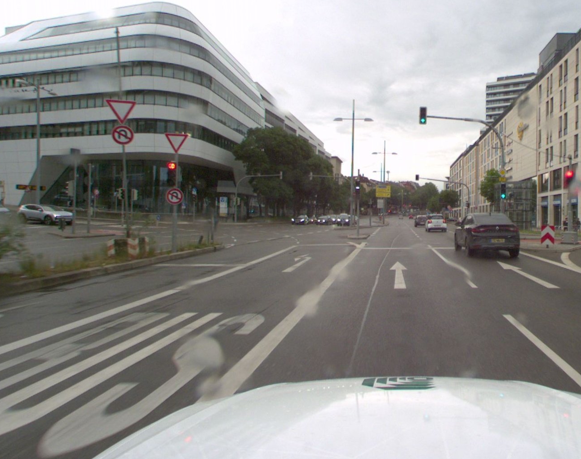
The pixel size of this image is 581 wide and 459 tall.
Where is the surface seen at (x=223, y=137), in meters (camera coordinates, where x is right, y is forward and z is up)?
(-9.55, 71.64, 14.25)

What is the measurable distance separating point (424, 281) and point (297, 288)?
2.89 m

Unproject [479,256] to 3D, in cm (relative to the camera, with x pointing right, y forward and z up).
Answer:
(642, 1382, -93)

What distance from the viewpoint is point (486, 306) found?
22.2 ft

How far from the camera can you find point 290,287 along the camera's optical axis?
9.71 meters

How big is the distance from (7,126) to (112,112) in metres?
67.6

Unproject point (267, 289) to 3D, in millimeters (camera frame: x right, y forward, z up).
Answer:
(-360, 9409, -1218)

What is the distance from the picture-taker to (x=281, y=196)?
73.2m

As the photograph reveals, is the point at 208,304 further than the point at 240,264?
No

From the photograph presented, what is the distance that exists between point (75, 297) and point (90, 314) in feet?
6.55

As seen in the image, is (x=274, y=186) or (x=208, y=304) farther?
(x=274, y=186)

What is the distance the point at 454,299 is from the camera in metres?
7.57

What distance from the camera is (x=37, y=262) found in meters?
12.1

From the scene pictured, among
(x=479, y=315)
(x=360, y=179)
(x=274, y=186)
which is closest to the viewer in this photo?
(x=479, y=315)

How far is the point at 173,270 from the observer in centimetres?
1344

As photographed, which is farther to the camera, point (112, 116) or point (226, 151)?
point (226, 151)

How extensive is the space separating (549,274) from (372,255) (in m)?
7.00

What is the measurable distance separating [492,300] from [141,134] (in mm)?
59282

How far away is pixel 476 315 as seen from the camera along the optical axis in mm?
6255

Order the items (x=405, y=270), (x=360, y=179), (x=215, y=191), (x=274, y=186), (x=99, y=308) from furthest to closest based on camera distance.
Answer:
(x=215, y=191)
(x=274, y=186)
(x=360, y=179)
(x=405, y=270)
(x=99, y=308)

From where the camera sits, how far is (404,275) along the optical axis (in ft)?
35.8

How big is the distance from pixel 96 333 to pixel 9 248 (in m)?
5.32

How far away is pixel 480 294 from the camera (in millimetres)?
7734
